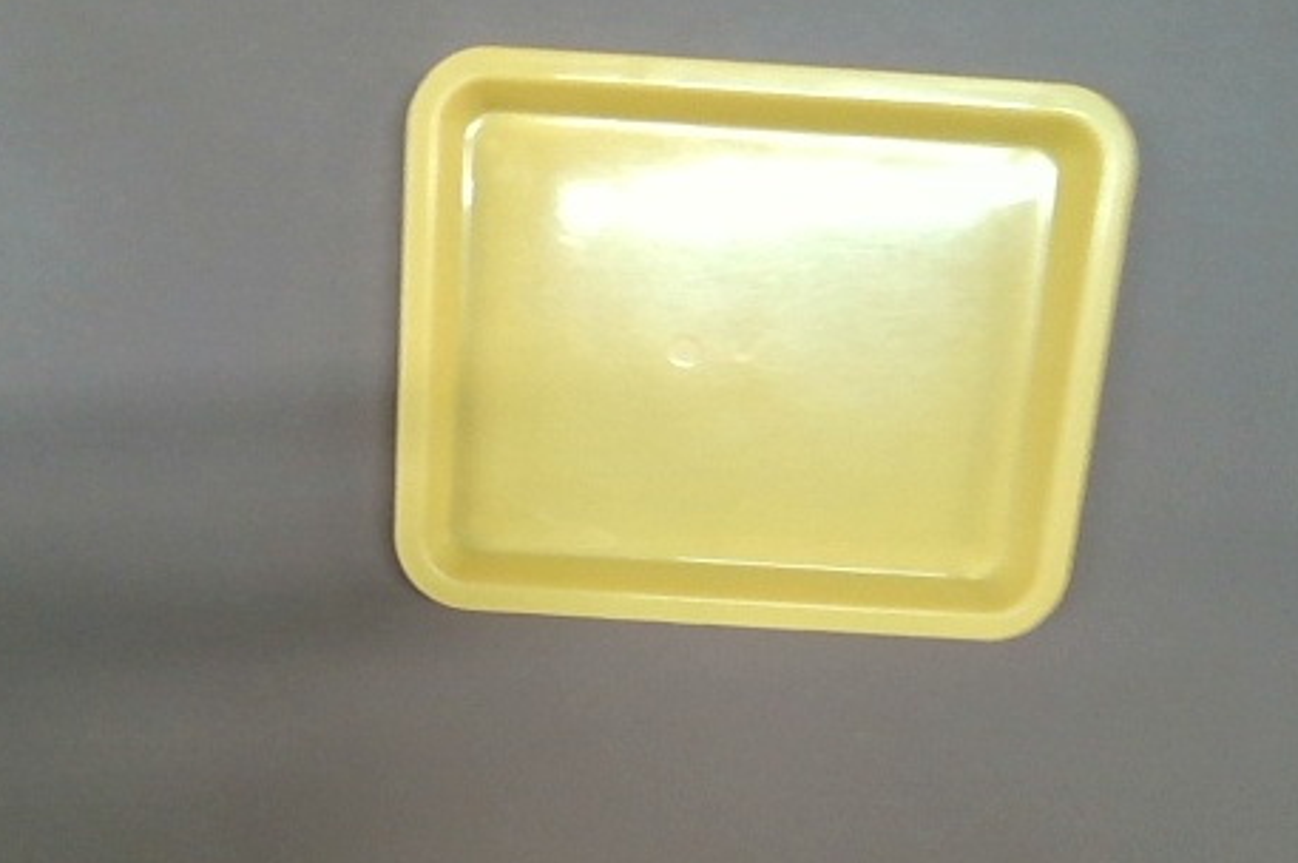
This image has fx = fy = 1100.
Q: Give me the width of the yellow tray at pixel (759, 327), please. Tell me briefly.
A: Just about 0.331 m.
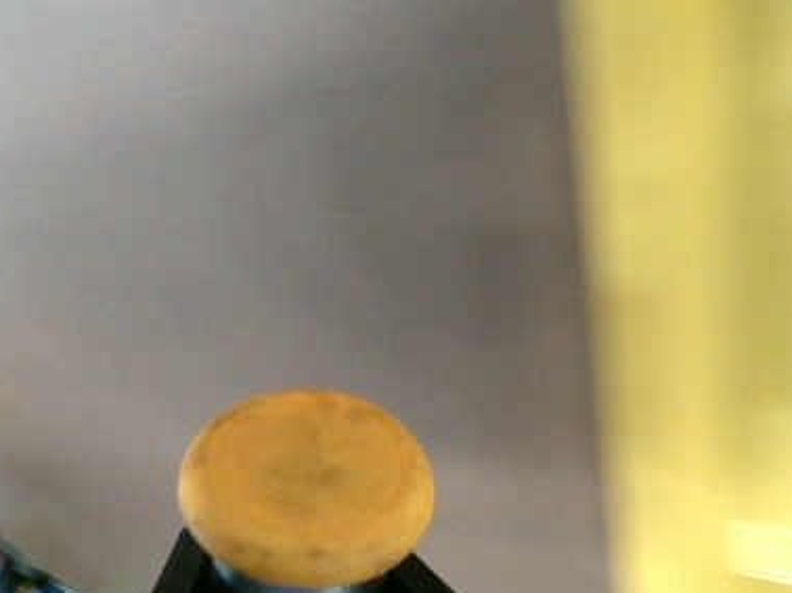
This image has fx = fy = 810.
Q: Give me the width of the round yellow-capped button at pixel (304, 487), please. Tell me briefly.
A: Just about 0.038 m.
